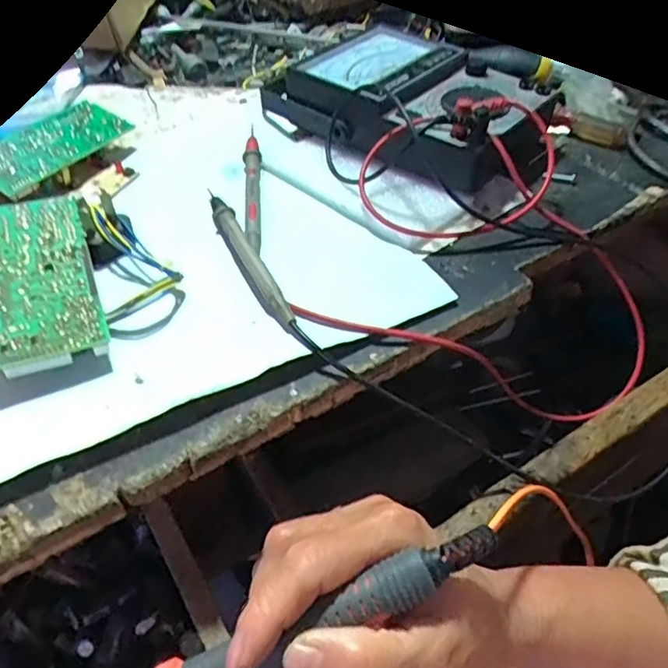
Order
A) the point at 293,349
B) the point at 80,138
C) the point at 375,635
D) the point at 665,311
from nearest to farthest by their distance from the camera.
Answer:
the point at 375,635 → the point at 293,349 → the point at 80,138 → the point at 665,311

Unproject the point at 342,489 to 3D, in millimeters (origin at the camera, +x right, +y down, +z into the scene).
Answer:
(7, 118, 467)

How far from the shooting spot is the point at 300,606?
227mm

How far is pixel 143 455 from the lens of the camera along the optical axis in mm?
280

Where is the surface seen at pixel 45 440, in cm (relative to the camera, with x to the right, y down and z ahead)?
(-13.2, 4.9, 28.1)

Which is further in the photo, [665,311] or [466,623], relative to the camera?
[665,311]

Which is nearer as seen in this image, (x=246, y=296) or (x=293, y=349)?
(x=293, y=349)

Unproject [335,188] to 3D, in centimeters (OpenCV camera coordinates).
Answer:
(0.1, -9.4, 39.4)

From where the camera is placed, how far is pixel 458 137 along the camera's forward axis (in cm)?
36.6

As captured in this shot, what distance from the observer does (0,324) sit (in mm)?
306

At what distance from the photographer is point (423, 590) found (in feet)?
0.76

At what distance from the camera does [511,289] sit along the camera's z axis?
35.0 cm

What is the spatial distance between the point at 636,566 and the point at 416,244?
0.21 meters

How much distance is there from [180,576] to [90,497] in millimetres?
88

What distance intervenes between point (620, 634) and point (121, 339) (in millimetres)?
281

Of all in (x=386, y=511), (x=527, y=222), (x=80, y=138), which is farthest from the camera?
(x=80, y=138)

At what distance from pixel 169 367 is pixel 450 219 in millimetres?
191

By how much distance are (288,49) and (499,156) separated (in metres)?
0.27

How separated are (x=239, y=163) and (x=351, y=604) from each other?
0.970 ft

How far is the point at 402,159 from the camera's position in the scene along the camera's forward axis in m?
0.39

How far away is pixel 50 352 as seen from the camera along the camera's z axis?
29.8cm

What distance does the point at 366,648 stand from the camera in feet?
0.72

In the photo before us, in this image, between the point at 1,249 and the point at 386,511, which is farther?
the point at 1,249
